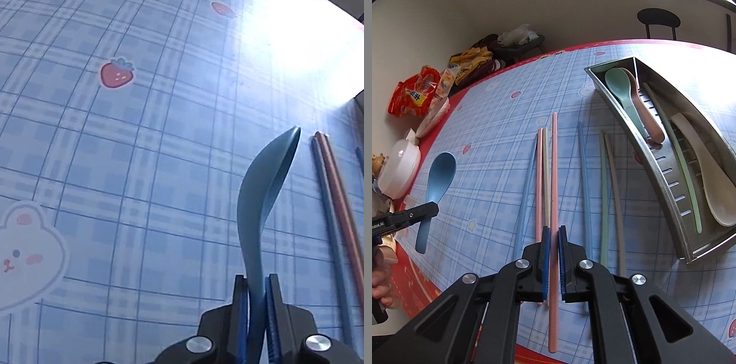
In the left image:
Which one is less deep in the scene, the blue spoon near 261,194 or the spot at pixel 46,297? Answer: blue spoon near 261,194
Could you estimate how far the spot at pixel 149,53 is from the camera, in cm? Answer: 22.9
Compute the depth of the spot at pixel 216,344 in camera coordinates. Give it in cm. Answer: 7.9
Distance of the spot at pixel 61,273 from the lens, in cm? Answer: 14.6
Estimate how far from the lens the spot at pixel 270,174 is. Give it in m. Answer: 0.114
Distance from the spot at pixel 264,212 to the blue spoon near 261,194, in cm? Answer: 0.7
